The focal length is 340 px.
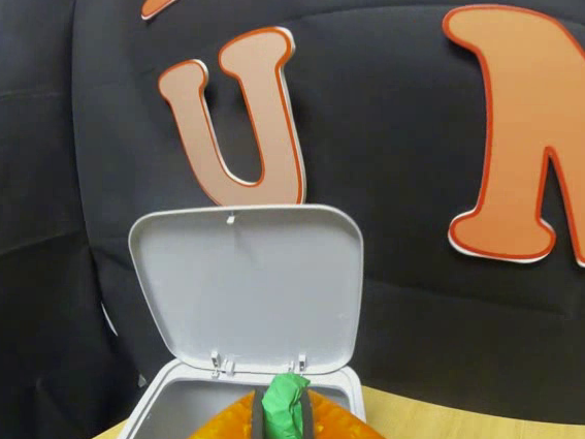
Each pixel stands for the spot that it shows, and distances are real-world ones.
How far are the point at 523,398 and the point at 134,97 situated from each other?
83.5cm

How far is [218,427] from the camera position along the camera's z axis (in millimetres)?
94

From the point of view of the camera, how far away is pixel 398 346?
1.382 ft

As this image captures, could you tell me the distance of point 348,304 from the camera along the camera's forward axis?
27.8 cm

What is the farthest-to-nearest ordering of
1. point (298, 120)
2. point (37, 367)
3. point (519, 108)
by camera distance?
point (37, 367) → point (298, 120) → point (519, 108)

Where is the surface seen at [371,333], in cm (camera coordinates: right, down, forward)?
(11.6, 18.0, 44.0)

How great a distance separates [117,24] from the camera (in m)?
0.476

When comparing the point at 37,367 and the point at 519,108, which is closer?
the point at 519,108

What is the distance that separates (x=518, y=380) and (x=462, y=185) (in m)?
0.314

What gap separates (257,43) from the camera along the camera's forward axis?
0.354 m

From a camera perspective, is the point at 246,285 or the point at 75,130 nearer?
the point at 246,285

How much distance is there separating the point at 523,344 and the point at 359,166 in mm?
327

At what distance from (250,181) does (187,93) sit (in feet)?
0.596

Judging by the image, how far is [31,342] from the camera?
0.610 metres

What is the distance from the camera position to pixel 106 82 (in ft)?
1.751

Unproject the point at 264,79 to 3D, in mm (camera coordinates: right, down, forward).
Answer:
(-30, -194, 372)

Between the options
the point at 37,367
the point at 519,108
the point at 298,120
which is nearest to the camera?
the point at 519,108

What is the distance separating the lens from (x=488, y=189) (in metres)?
0.305

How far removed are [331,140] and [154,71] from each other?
336 millimetres

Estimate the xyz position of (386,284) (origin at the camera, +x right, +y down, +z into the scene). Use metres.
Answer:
(0.120, 0.091, 0.405)

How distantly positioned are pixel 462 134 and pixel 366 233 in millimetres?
175

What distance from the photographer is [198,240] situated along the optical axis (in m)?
0.250

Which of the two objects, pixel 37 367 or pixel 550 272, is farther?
pixel 37 367
